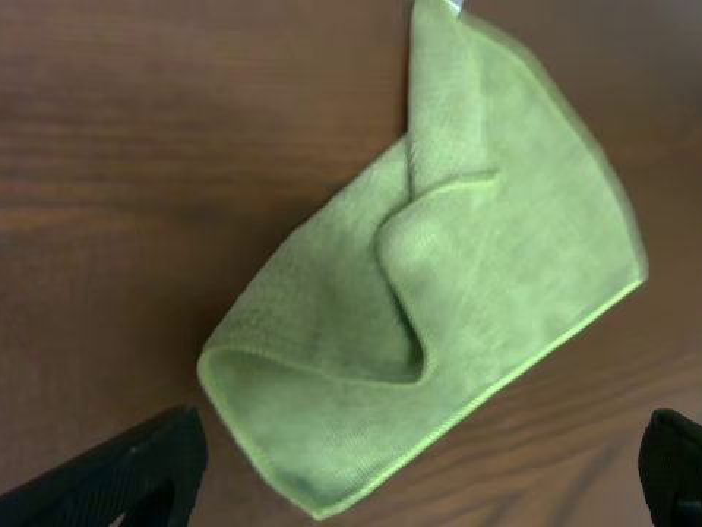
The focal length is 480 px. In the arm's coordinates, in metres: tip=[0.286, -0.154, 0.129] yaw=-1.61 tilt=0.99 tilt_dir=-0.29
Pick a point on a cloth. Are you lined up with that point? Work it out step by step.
Cloth: at (455, 264)
Where the gripper would land if lowered straight down: (301, 474)
Gap right in the image ≈ 0.075 m
Gap up in the image ≈ 0.116 m
Image right, in the arm's axes = (cos(yaw), sin(yaw)) = (cos(-1.61), sin(-1.61)) = (-0.039, -0.999)
Image up, in the arm's axes = (-sin(yaw), cos(yaw)) = (0.999, -0.039)
Move = gap right × image right + gap up × image up = 0.075 × (-0.039, -0.999) + 0.116 × (0.999, -0.039) = (0.113, -0.079) m
Goal = tip + move = (0.286, -0.154) + (0.113, -0.079) = (0.399, -0.233) m
Length of the move = √(0.113² + (-0.079)²) = 0.138 m
Lined up (within 0.02 m)? 0.138 ≥ 0.02, so no
